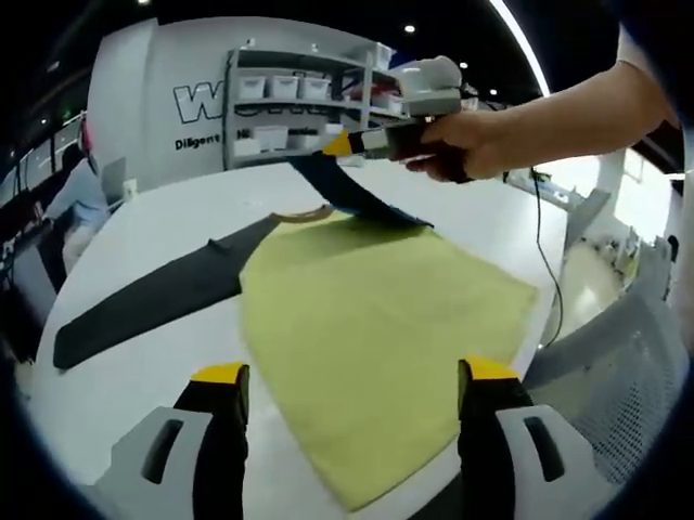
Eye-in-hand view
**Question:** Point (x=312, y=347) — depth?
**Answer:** 18.9 cm

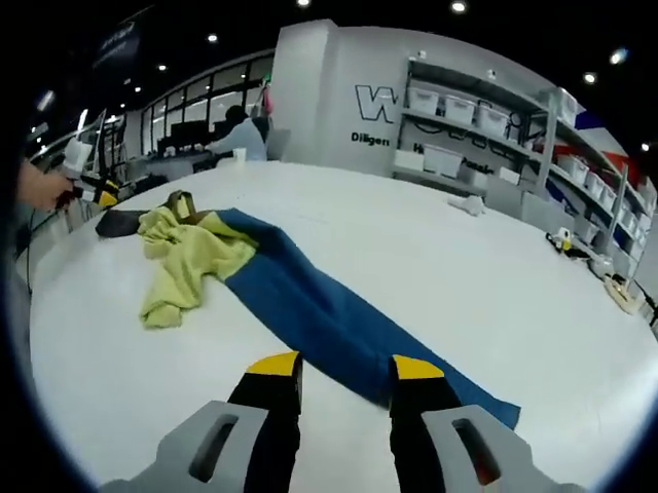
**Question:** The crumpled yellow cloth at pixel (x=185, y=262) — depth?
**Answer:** 19.2 cm

